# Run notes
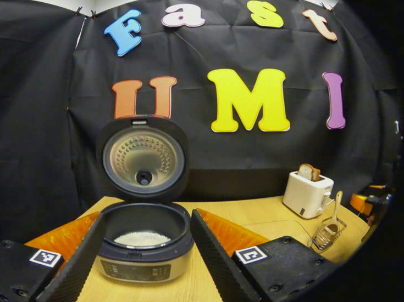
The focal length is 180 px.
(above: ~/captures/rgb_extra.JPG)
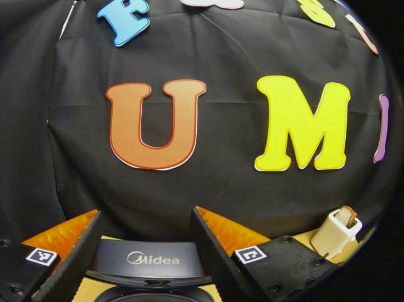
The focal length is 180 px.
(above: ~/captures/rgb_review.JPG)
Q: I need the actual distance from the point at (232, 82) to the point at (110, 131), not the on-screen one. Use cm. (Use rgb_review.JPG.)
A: 40.8 cm
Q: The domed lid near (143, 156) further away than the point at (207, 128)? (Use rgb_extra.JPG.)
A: no
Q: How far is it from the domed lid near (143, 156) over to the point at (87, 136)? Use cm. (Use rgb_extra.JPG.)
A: 56.0 cm
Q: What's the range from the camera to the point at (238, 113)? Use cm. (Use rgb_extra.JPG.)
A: 67.0 cm
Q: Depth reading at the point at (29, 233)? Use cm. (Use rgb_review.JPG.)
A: 36.0 cm
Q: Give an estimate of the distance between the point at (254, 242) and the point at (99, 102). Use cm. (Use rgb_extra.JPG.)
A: 87.9 cm
